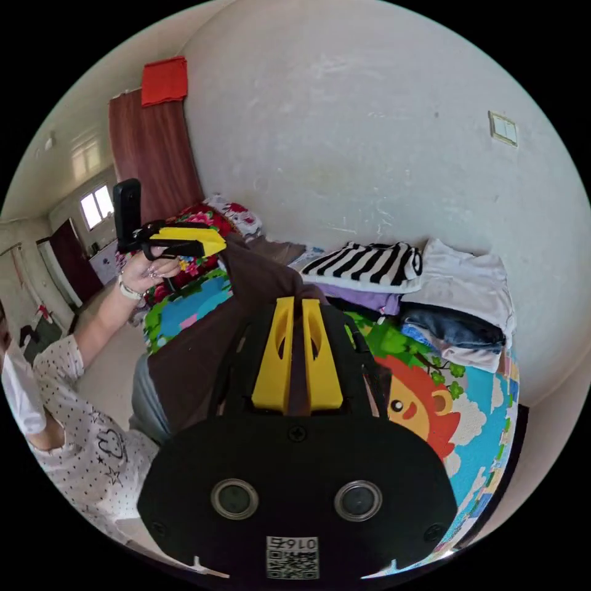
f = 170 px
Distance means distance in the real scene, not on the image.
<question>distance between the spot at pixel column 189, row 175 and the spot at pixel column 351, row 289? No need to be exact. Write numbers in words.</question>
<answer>one hundred seventy-one centimetres</answer>
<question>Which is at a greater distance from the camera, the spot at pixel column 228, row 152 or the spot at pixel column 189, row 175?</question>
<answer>the spot at pixel column 189, row 175</answer>
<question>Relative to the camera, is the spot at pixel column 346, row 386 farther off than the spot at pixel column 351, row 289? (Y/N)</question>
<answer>N</answer>
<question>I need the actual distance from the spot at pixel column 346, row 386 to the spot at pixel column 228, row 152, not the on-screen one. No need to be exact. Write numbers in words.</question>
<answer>one hundred forty-two centimetres</answer>
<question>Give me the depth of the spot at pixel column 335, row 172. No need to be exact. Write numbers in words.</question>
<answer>sixty-two centimetres</answer>
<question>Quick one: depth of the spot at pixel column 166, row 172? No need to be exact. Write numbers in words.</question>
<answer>ninety-seven centimetres</answer>
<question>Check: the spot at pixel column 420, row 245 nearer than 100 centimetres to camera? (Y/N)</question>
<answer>Y</answer>
